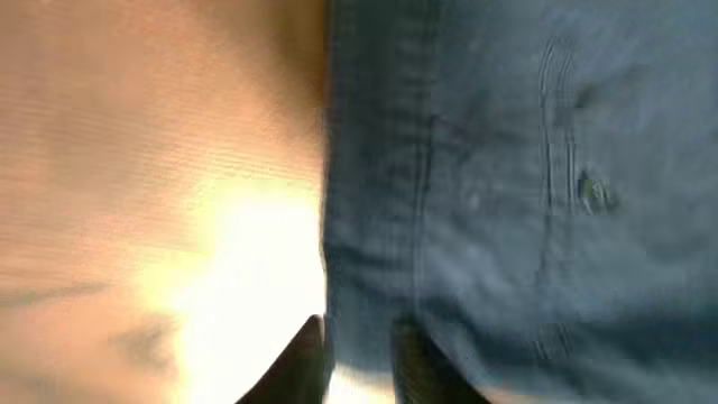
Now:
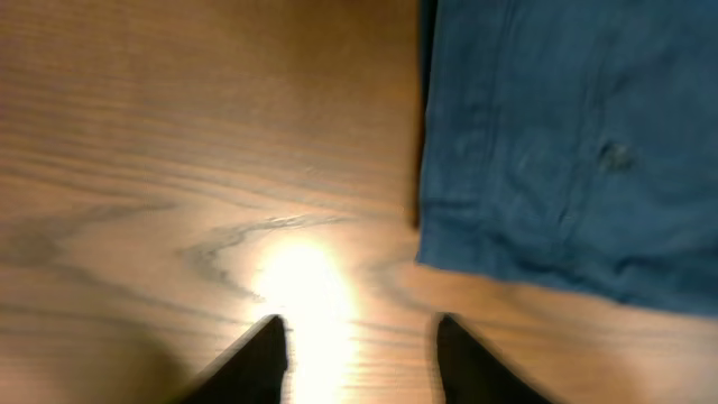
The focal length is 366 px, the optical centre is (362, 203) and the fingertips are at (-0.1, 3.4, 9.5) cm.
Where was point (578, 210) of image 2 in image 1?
[561, 269]
